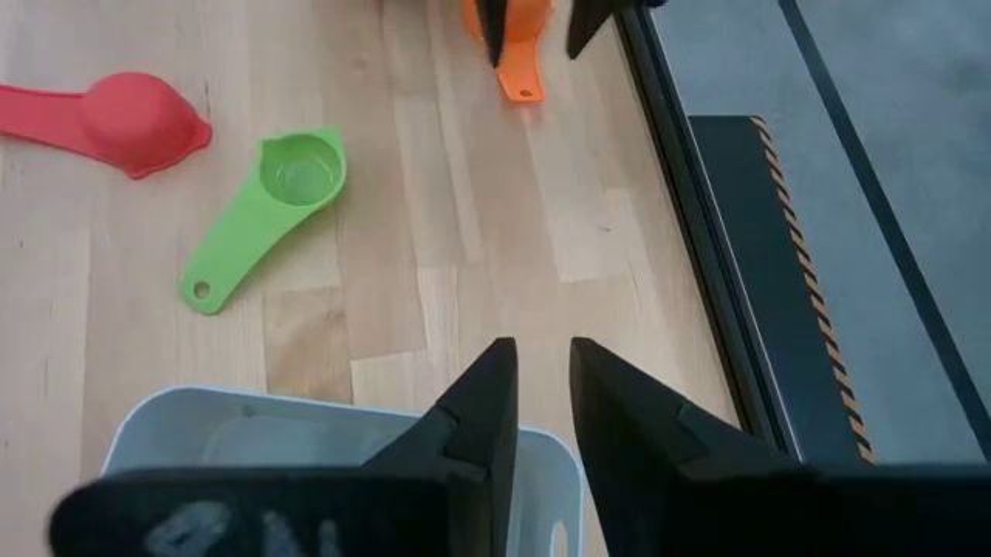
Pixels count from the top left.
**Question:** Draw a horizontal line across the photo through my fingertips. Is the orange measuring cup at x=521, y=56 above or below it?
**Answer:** Above

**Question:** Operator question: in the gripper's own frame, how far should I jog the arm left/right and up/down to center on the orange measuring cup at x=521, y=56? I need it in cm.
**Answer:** Right 0.7 cm and up 8.0 cm

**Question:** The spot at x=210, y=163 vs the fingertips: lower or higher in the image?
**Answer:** Higher

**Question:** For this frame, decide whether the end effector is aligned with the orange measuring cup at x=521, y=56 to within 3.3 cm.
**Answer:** No

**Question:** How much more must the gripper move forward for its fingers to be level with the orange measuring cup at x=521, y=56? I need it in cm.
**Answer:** 32.2 cm

